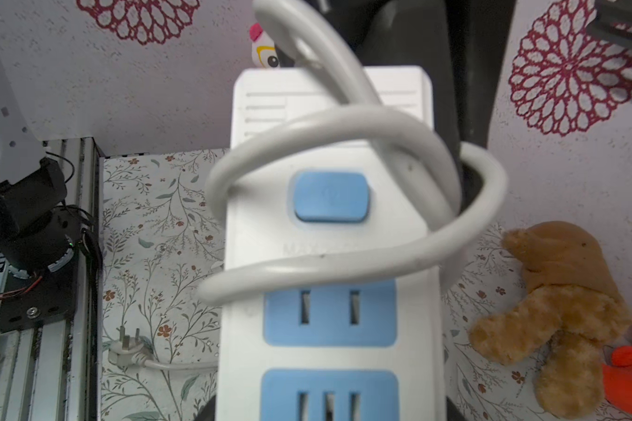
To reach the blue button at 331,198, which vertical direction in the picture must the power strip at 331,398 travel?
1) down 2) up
2
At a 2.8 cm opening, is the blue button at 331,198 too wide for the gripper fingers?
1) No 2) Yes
1
